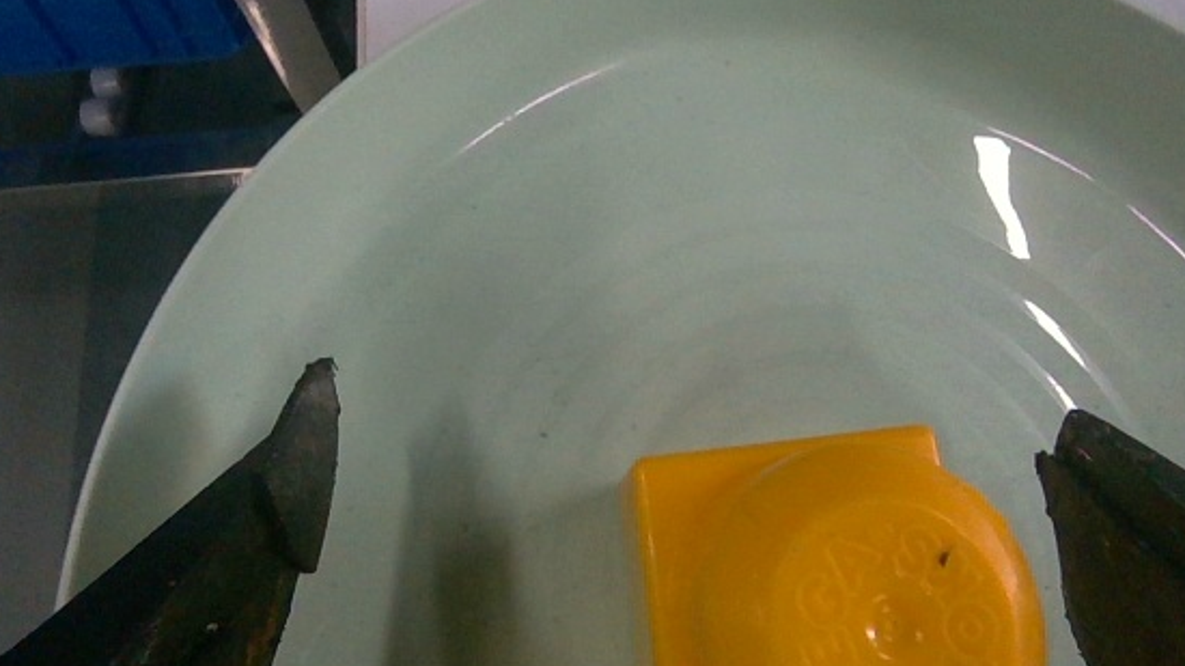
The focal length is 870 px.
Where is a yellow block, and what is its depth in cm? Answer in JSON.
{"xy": [843, 608], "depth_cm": 7.6}
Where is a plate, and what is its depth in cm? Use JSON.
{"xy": [753, 182], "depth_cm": 14.2}
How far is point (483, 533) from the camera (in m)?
0.118
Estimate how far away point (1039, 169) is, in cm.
14.1
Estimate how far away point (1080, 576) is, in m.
0.087
